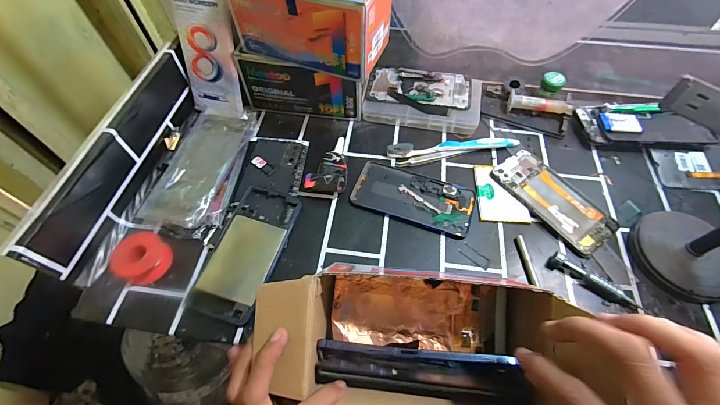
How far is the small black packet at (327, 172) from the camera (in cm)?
44.6
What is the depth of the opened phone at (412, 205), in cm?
43.8
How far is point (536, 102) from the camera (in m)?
0.48
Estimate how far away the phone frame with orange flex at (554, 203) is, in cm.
43.0
